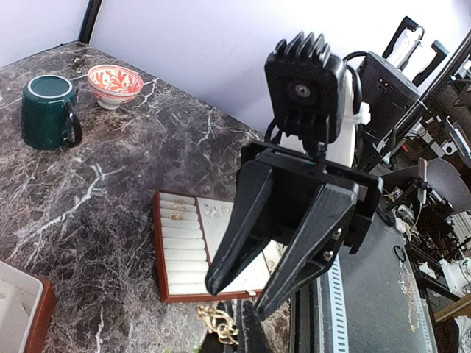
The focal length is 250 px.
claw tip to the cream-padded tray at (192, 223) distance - 0.248 m
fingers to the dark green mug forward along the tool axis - 0.225 m
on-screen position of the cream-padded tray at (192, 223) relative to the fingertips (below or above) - Above
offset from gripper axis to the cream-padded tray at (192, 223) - 0.053 m left; 0.106 m down
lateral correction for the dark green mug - Left
